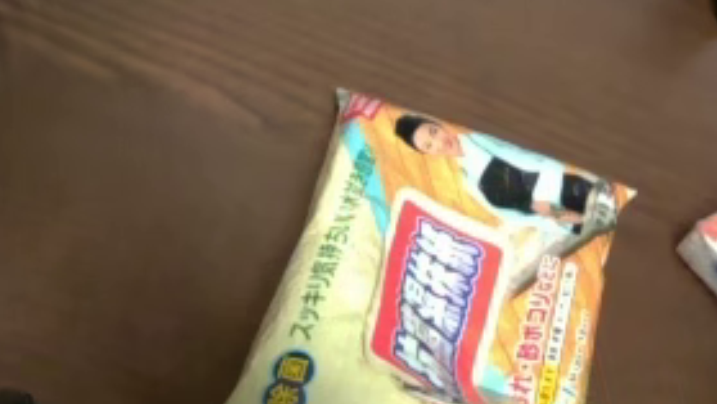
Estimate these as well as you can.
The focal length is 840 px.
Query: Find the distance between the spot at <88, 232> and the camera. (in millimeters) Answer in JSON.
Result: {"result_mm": 299}
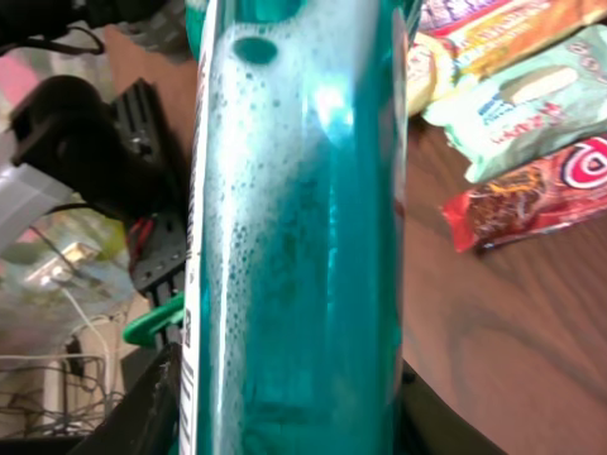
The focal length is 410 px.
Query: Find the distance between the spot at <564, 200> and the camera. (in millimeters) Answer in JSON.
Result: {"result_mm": 266}
